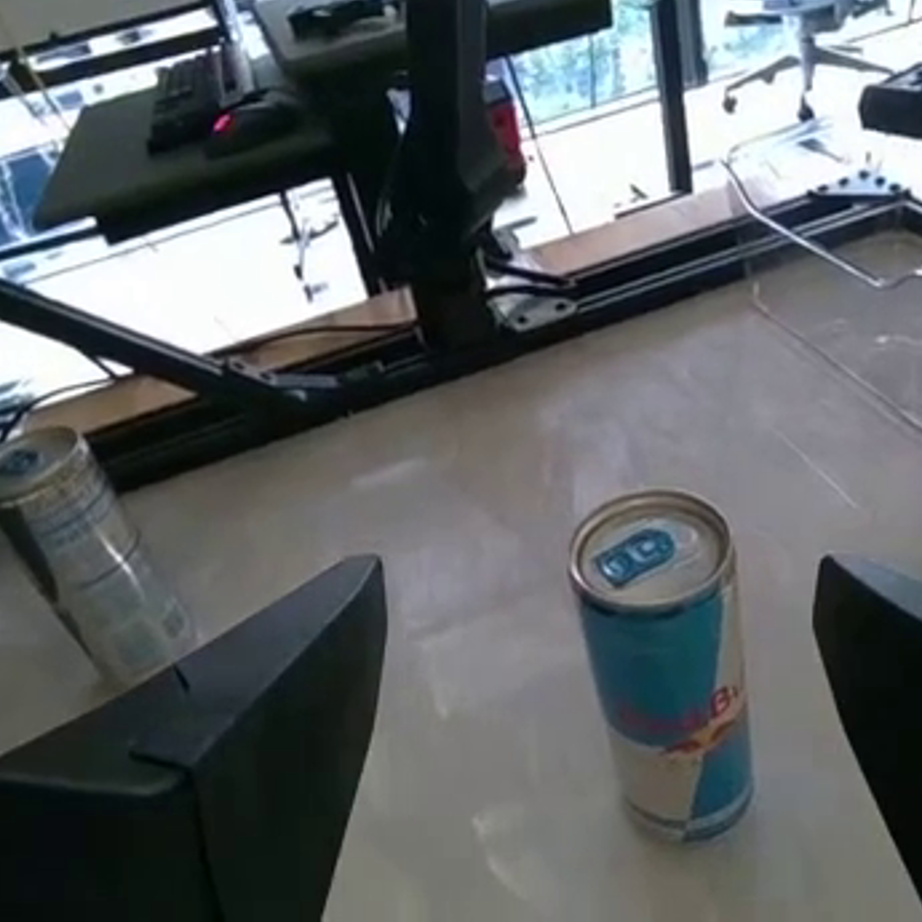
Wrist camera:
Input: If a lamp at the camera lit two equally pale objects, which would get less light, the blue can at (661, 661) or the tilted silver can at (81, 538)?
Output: The tilted silver can.
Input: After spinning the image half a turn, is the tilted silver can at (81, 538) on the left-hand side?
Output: No.
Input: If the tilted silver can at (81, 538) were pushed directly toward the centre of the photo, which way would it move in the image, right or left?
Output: Right.
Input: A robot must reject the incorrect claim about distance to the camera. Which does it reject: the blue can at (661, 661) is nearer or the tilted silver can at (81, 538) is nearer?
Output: The tilted silver can is nearer.
